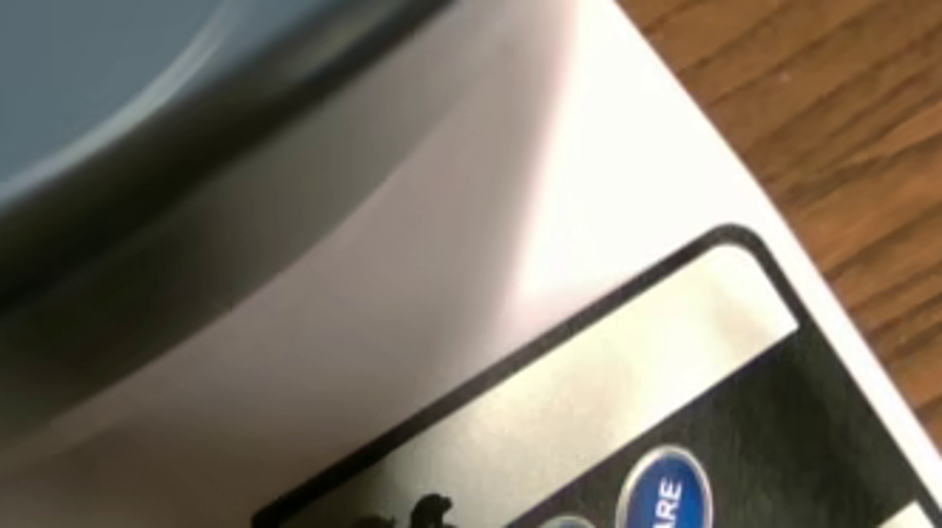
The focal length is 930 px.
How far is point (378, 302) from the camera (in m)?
0.106
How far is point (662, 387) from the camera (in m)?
0.107
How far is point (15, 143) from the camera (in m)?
0.099
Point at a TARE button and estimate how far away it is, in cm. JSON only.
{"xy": [662, 506], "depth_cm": 10.3}
